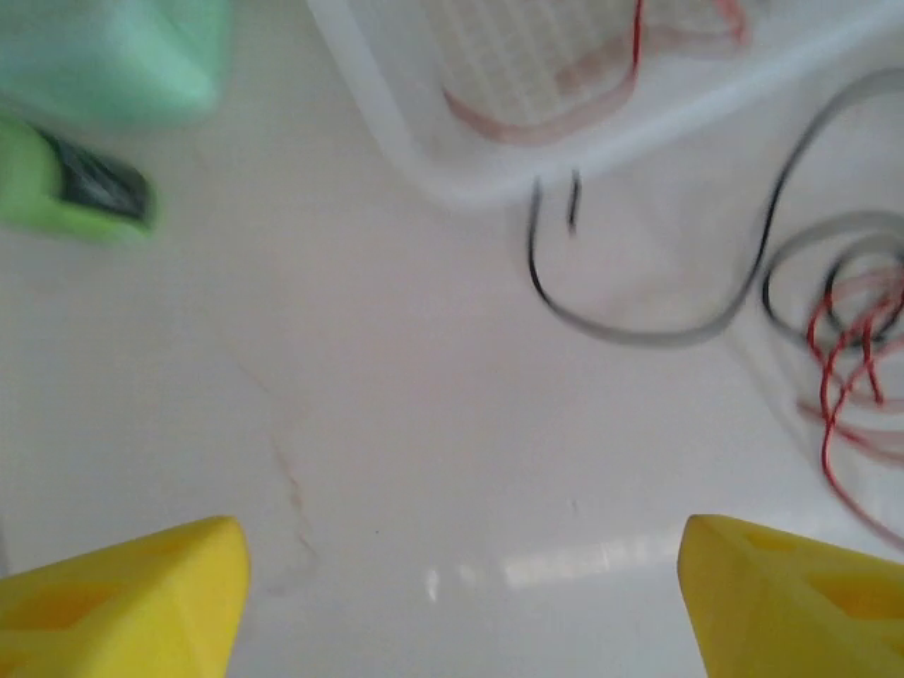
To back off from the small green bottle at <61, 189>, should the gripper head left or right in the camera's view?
right
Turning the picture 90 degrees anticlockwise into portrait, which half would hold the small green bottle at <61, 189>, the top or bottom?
bottom
